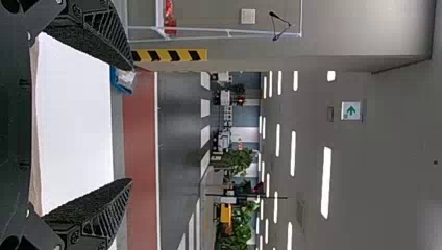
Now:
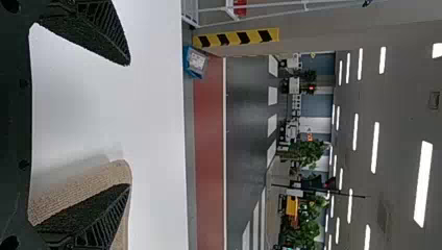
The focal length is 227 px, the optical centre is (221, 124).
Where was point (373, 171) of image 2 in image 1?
[292, 174]
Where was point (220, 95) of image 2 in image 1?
[152, 108]
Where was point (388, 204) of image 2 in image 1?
[304, 202]
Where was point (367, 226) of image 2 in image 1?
[289, 224]
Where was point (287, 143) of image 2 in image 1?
[220, 152]
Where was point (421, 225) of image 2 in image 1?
[326, 217]
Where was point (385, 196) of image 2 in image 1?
[301, 195]
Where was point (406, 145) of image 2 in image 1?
[314, 150]
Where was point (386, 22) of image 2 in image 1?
[291, 53]
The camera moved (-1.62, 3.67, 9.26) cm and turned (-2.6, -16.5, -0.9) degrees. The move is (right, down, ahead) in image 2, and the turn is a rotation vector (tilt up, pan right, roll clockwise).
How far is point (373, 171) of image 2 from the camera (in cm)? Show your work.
In image 1: (292, 174)
Lens distortion: small
With the camera's turn undone = (292, 174) rotated by (2.6, 16.5, 0.9) degrees = (371, 172)
Disparity in x = 371 - 373 = -2 px, too small to triangulate
Depth by eye ≈ 553.0 cm
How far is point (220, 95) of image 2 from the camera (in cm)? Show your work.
In image 1: (152, 108)
Lens distortion: small
With the camera's turn undone = (152, 108) rotated by (2.6, 16.5, 0.9) degrees = (220, 98)
Disparity in y = 98 - 95 = 3 px, too small to triangulate
Depth by eye ≈ 310.6 cm
